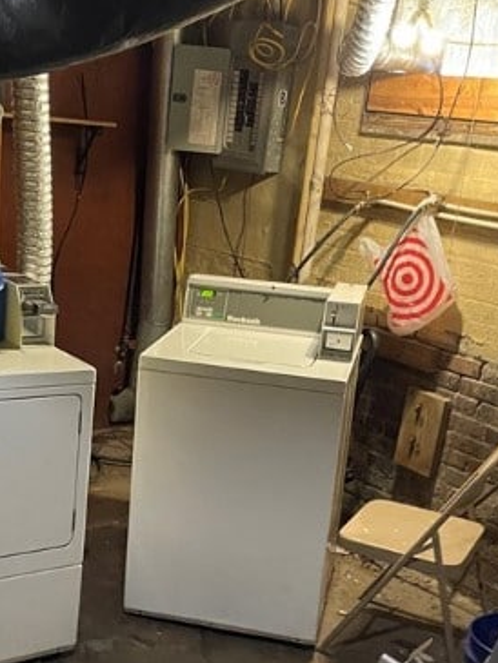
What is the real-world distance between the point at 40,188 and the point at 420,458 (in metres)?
1.81

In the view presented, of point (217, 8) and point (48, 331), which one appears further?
point (48, 331)

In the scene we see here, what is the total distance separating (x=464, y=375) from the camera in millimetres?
3723

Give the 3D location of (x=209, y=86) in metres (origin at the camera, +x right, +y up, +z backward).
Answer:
(-0.18, 1.06, -4.26)

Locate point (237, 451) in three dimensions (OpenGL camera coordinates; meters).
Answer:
(-0.04, -0.37, -2.93)

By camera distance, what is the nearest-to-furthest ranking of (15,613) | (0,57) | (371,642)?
(0,57) → (15,613) → (371,642)

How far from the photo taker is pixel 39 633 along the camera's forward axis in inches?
108

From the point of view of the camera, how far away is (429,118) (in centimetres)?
384

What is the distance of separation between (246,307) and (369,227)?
964 millimetres

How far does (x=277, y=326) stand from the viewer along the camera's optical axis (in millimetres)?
3324

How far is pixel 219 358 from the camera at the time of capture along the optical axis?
2962 millimetres

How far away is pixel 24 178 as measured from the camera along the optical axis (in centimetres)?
330

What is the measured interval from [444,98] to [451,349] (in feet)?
3.11

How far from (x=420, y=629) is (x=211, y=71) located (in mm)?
2483

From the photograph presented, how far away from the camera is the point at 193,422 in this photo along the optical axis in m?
2.94

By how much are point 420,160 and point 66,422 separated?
6.38 ft

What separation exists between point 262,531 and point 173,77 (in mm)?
2214

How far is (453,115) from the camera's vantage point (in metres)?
3.75

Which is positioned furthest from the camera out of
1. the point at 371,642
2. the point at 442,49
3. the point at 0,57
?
the point at 442,49

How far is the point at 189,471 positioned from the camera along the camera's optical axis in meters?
2.97

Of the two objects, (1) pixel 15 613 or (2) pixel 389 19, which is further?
(2) pixel 389 19

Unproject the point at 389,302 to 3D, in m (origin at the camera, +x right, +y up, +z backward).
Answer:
(0.54, 0.11, -3.78)
